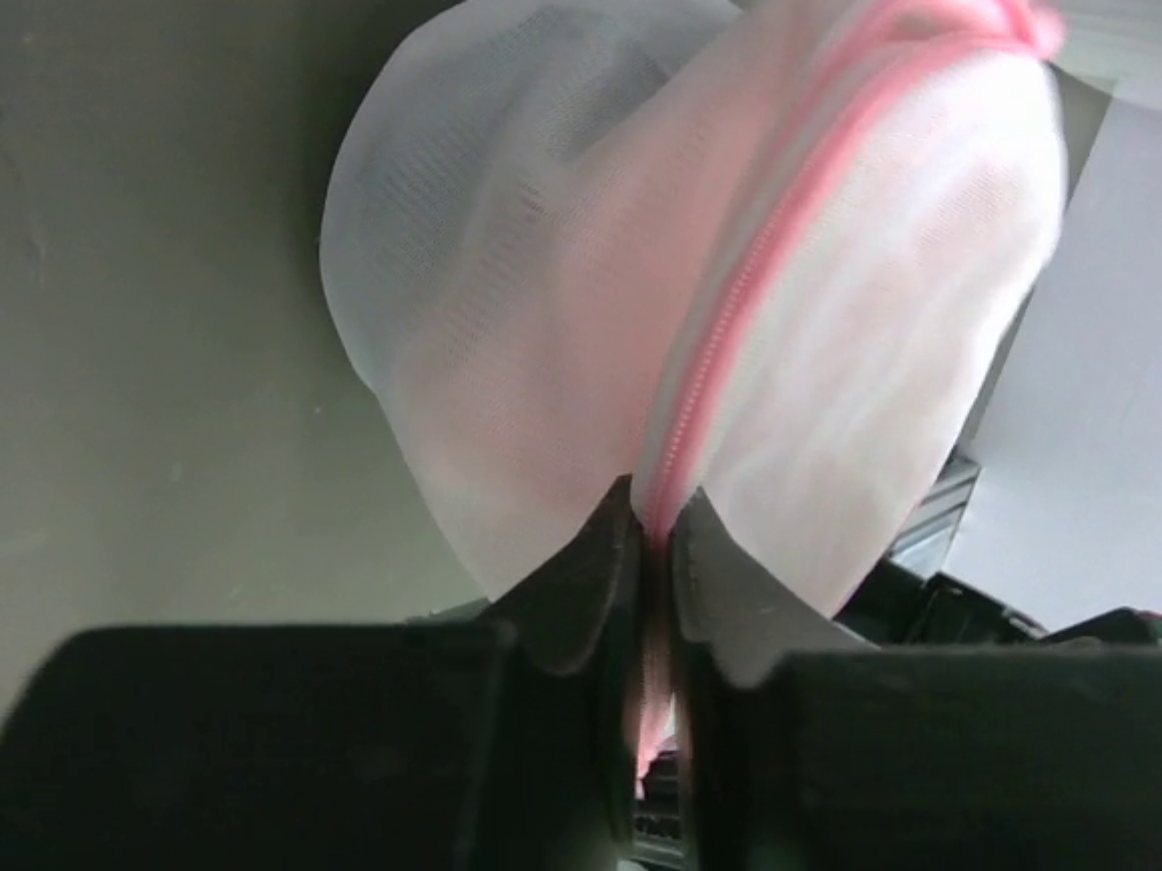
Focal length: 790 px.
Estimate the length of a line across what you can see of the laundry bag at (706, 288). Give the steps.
True size ≈ 17.7 cm
Edges: (326, 288), (1028, 288)
Size in the image = 1028 − 326 = 702 px
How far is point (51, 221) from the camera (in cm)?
16.6
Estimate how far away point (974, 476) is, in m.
0.838
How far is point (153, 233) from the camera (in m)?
0.181
